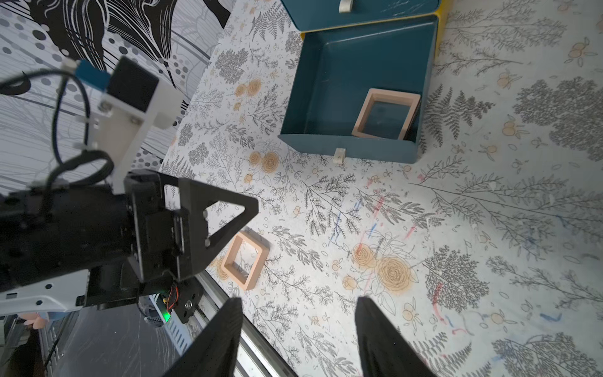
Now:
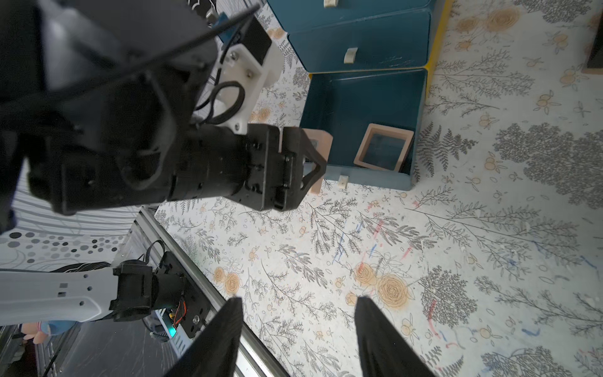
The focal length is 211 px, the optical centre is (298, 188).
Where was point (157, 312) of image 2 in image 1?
[151, 297]
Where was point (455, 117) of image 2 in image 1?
[468, 76]
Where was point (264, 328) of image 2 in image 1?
[257, 313]
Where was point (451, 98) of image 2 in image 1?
[465, 54]
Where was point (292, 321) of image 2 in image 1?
[287, 305]
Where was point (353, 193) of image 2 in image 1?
[351, 168]
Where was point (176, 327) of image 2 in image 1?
[170, 312]
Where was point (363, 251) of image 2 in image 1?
[362, 231]
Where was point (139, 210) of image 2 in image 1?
hidden
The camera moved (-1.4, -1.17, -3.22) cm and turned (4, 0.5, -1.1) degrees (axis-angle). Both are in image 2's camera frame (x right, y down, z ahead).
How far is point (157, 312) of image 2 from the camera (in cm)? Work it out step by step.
In image 1: (151, 297)
Lens distortion: small, but non-square pixels can throw off triangulation
Depth: about 48.8 cm
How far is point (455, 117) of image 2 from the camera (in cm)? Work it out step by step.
In image 1: (468, 76)
Lens distortion: small, but non-square pixels can throw off triangulation
Depth: about 31.1 cm
